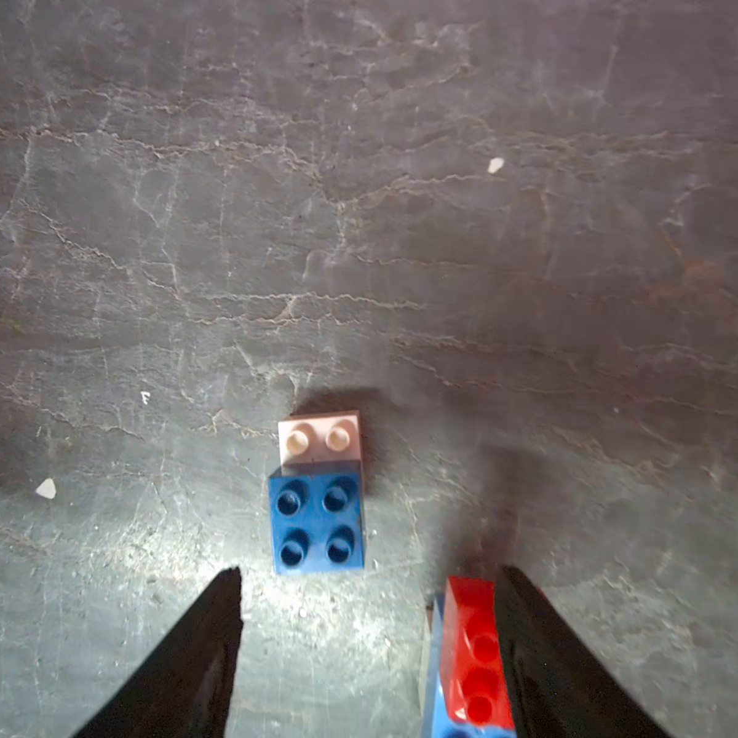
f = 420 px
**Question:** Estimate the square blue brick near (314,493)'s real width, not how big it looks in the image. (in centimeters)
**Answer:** 3.1

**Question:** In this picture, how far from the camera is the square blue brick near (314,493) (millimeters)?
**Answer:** 145

